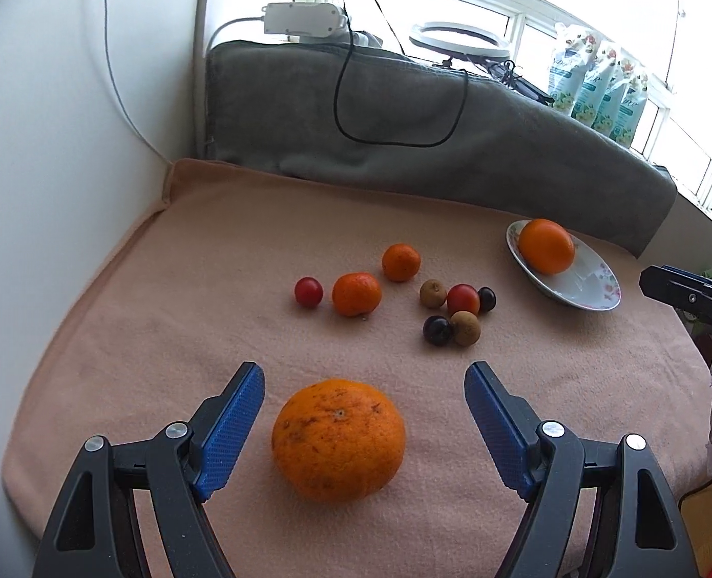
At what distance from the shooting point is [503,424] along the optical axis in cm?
7.6

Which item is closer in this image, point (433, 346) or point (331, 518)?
point (331, 518)

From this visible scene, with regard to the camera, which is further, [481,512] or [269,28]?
[269,28]

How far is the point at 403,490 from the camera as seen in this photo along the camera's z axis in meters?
0.161

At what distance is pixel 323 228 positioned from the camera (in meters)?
0.349

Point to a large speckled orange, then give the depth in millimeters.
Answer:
(339, 439), 136 millimeters

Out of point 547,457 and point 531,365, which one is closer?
point 547,457

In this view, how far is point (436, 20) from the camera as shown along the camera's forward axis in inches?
22.48

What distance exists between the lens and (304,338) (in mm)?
239

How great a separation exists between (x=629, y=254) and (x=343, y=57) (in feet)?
2.011

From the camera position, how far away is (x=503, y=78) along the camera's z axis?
1.250 ft

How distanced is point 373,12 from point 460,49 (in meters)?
0.596

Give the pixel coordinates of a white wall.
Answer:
[63,146]

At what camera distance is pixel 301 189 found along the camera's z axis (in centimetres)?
40.2

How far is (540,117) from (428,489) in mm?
436

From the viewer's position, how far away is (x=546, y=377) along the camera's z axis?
23.2 cm

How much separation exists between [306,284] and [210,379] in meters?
0.108

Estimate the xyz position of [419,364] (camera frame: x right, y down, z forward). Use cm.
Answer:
(4.8, 5.8, 23.3)

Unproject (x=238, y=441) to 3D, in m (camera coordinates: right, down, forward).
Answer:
(-0.037, 0.048, 0.086)
